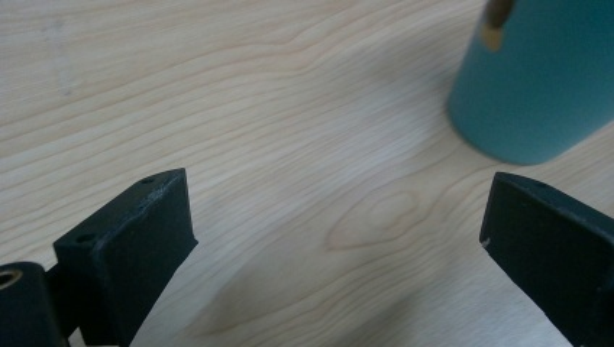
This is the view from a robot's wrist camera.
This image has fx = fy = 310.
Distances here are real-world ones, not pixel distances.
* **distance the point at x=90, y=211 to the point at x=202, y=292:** 5.8 centimetres.
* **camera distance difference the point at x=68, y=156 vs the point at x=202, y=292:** 2.8 centimetres.
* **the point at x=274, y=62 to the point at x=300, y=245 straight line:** 10.6 centimetres.
